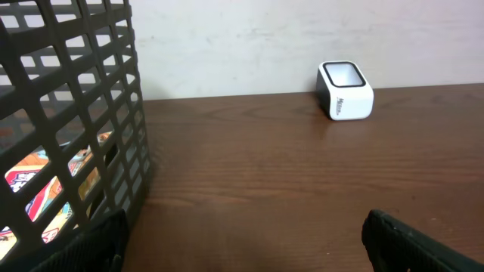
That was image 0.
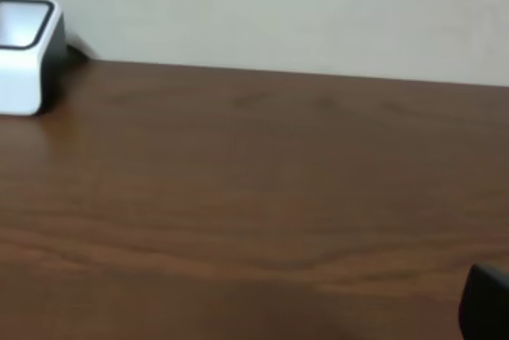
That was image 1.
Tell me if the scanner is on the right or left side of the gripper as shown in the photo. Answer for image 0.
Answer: Right
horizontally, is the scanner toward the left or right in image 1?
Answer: Left
